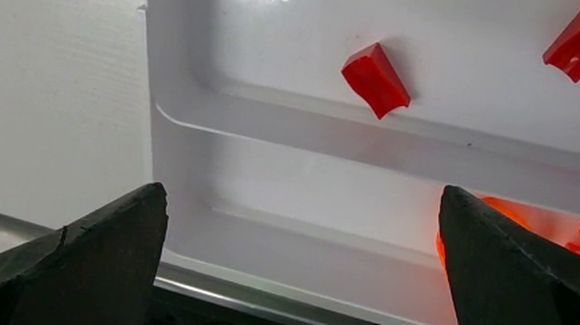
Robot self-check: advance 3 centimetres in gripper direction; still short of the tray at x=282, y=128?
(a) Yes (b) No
(a) Yes
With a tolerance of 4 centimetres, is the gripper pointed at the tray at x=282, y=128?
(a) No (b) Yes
(a) No
